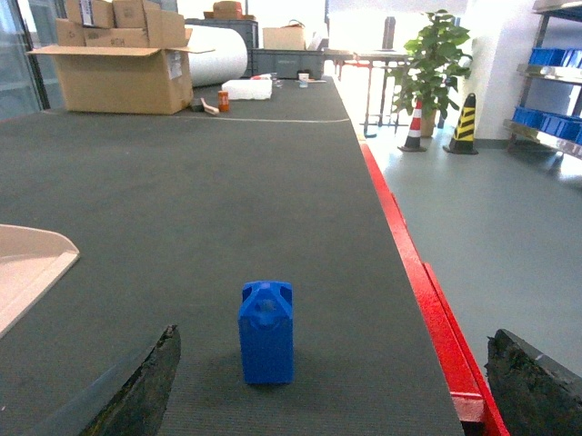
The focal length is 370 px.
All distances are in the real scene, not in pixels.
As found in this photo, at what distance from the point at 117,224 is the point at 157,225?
0.233ft

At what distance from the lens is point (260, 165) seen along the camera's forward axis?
937mm

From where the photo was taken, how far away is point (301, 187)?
2.693ft

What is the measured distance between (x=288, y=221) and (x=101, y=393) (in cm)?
59.5

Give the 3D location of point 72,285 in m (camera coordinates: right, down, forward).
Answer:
(-0.290, 0.078, 0.463)

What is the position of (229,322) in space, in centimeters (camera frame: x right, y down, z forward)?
(-7.8, 11.0, 40.8)

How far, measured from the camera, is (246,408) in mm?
307

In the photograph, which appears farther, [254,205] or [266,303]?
[254,205]

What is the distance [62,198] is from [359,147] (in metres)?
0.765

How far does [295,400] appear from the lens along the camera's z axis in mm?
316

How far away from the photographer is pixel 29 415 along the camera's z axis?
0.327 m

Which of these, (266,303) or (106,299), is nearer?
(266,303)

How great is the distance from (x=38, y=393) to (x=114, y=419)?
0.339 metres

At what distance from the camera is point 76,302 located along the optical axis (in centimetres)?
43.4

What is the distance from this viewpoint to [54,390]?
1.068 feet

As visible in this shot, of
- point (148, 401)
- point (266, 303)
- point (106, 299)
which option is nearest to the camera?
point (148, 401)

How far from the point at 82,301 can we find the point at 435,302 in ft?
1.422

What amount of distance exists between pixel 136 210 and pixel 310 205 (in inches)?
13.24

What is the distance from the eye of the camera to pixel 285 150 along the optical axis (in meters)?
1.045

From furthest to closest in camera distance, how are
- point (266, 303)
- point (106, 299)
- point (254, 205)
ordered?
point (254, 205), point (106, 299), point (266, 303)

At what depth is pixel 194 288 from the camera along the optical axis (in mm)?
464

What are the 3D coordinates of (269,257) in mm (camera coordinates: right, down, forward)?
(-43, 48, 542)

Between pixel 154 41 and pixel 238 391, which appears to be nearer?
pixel 238 391
